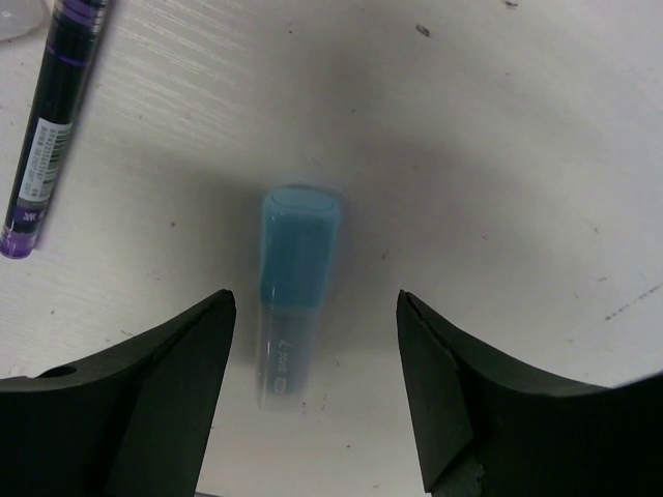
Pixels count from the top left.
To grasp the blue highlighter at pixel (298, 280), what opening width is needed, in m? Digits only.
0.024
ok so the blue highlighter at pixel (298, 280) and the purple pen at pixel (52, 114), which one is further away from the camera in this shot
blue highlighter
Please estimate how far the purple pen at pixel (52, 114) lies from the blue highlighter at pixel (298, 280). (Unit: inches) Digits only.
3.3
